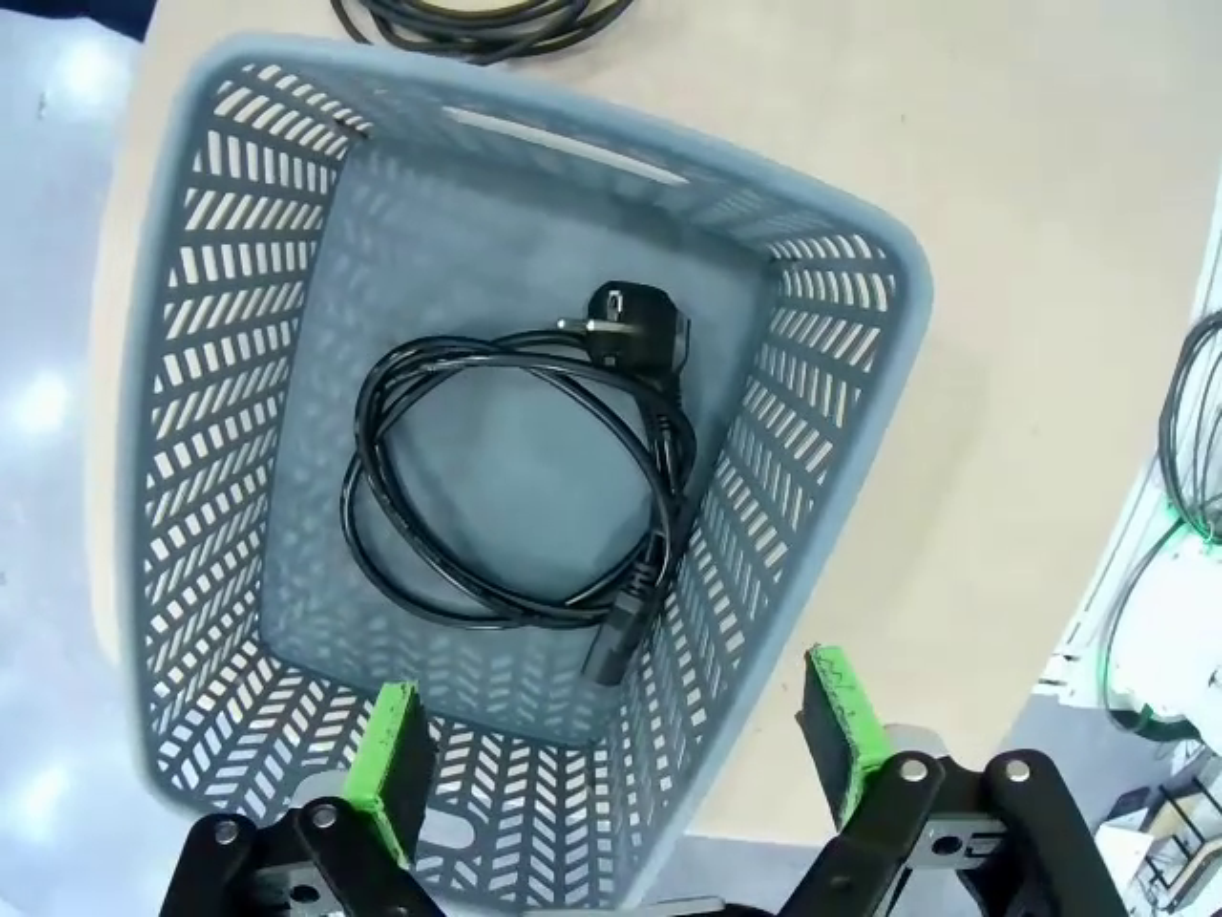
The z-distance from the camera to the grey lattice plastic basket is 11 inches.
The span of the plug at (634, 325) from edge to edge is 2 inches.
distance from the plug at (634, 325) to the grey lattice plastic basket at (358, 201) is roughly 5 inches
